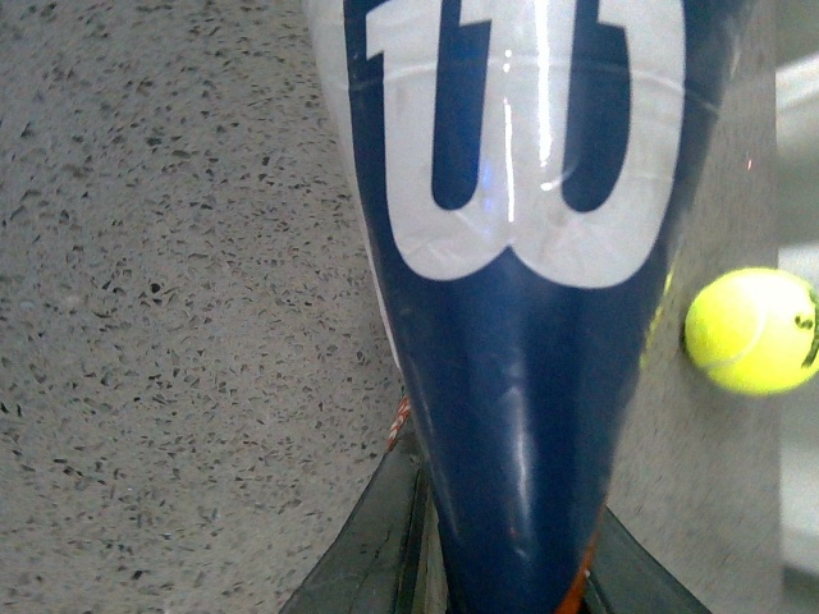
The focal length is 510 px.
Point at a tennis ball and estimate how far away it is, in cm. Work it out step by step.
Position in the image: (751, 331)
Opposite edges: (751, 269), (751, 394)
Apparent size = 394 - 269 = 125 px
Physical size ≈ 6.7 cm
Depth = focal length × physical size / apparent size = 510 × 6.7 / 125 = 27.3 cm
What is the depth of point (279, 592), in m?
0.163
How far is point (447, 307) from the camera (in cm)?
6.3
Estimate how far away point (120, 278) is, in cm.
14.4
